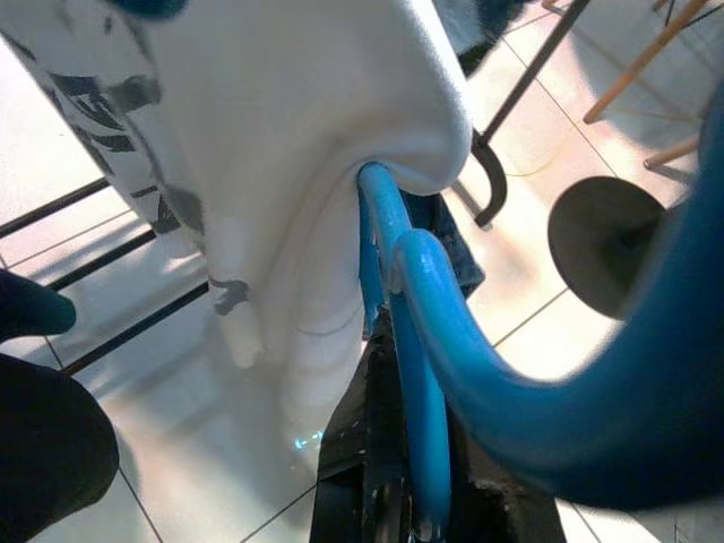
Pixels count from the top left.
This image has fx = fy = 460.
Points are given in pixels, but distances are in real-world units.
est. distance the spot at [626, 389] to the spot at [410, 460] - 3.2 centimetres.
the spot at [425, 468] depth estimate - 6.7 centimetres.
more remote of the spot at [619, 98] and the spot at [627, 415] - The spot at [619, 98].
estimated depth of the spot at [626, 389] - 6.3 centimetres.
distance from camera to the spot at [171, 370] - 73.3 centimetres.
viewer distance to the spot at [410, 460] - 6.8 centimetres.
camera depth of the spot at [535, 466] - 7.1 centimetres.
